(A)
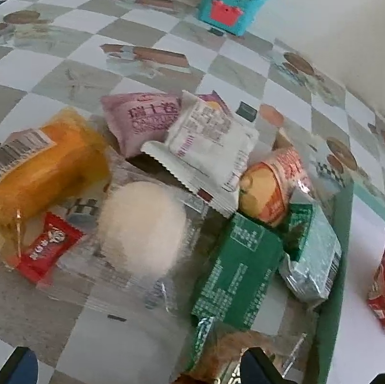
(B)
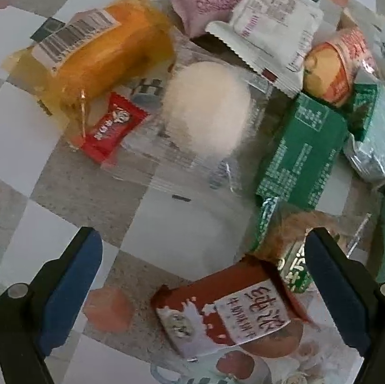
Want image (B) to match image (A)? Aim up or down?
up
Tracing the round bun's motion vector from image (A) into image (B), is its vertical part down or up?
up
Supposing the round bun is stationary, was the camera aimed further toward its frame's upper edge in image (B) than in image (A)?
no
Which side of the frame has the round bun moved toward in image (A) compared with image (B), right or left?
left
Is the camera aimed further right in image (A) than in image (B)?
yes
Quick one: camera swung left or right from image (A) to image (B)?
left
